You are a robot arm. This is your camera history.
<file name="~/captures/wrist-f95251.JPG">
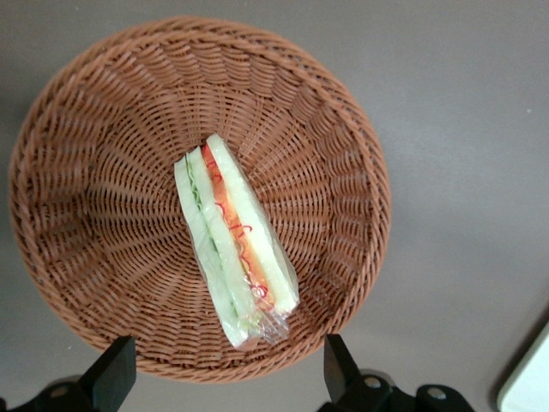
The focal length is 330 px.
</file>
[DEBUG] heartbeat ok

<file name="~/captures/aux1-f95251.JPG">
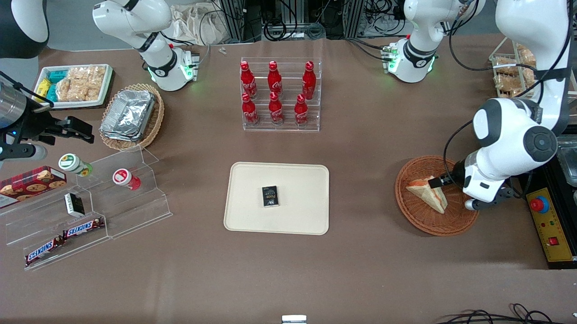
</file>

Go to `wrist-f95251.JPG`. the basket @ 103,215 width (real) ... 28.8 cm
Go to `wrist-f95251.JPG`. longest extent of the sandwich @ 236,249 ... 15.4 cm
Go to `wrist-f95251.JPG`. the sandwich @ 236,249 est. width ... 5.3 cm
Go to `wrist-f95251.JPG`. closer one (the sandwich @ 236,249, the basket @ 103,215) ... the sandwich
